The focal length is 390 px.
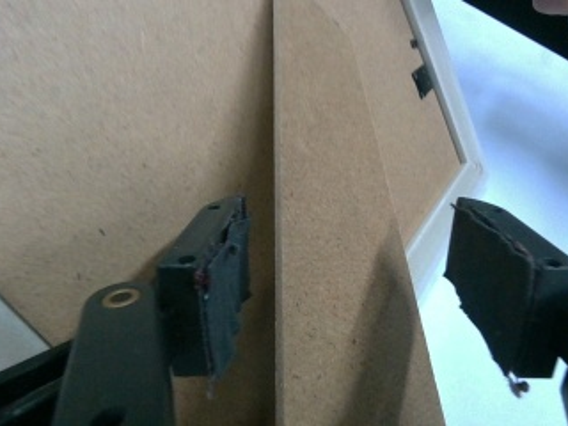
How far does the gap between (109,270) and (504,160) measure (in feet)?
0.90

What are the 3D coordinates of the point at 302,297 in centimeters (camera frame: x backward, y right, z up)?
(-8.3, 0.4, -1.8)

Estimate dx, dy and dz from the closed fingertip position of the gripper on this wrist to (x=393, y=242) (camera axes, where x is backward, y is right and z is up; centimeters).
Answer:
(0.8, 1.1, 0.0)

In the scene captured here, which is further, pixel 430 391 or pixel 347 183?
pixel 347 183

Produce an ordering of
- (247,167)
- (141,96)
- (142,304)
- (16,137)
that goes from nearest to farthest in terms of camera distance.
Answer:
(142,304) → (16,137) → (141,96) → (247,167)

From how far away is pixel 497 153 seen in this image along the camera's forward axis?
277mm

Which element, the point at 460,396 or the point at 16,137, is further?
the point at 460,396

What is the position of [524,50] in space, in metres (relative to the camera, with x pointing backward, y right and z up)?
(-0.387, 0.255, 0.173)

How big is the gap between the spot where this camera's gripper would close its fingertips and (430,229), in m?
0.12

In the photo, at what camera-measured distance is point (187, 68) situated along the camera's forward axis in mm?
138

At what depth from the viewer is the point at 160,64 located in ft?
0.43

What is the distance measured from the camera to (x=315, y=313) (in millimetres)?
82

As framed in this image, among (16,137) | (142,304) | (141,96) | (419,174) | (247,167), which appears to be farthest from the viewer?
(419,174)

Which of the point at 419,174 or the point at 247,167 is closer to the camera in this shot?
the point at 247,167

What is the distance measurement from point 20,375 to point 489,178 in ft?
0.90

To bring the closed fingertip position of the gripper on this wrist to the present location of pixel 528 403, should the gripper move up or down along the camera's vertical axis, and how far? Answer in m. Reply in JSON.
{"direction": "down", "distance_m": 0.084}

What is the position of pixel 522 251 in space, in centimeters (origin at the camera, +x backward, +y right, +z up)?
(-7.1, 4.6, -0.7)

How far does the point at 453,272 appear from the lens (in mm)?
96

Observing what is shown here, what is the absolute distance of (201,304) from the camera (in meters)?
0.07

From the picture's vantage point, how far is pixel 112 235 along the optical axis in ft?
0.38

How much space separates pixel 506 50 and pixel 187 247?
1.400ft

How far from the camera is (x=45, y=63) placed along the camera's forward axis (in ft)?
0.36

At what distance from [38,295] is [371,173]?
0.10 metres

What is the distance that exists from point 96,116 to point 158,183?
2.6 cm

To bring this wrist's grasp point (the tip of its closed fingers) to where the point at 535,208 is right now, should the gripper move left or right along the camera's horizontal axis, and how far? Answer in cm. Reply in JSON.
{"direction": "right", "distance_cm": 15.5}

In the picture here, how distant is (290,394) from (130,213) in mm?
76

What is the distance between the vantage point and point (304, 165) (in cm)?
10.9
